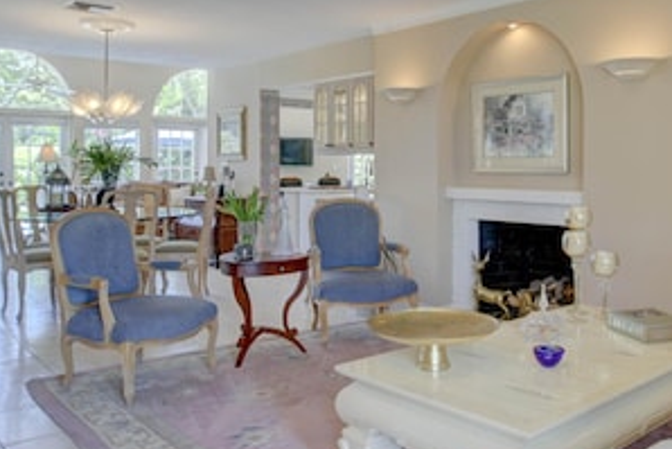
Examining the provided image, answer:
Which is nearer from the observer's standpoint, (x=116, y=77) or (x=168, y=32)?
(x=168, y=32)

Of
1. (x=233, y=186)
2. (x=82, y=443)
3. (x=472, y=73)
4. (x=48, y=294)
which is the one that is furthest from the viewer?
(x=233, y=186)

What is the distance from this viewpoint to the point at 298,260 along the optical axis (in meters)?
4.27

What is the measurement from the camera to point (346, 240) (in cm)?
481

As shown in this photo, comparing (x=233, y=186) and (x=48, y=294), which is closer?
(x=48, y=294)

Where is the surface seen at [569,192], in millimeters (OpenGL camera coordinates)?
(1700, 232, -4470)

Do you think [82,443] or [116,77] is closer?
[82,443]

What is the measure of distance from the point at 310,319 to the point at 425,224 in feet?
4.08

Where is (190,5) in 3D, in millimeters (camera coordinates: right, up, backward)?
(-1212, 1880, -5529)

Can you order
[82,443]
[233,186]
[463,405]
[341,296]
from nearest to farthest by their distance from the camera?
[463,405], [82,443], [341,296], [233,186]

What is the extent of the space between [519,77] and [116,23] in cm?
397

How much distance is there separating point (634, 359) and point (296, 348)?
100 inches

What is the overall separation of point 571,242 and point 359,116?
4461 mm

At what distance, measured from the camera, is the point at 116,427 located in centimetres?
328

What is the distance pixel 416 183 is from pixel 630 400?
3546 millimetres

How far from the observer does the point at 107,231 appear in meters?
3.88

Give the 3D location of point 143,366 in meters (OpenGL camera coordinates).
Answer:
(-1.15, -0.85, -4.21)

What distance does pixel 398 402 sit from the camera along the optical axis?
89.7 inches

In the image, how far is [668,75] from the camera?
145 inches

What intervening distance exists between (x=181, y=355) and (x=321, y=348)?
908 millimetres

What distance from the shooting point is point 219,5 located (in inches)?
216

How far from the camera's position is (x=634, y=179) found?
3.92m

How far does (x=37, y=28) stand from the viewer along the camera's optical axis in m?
6.87
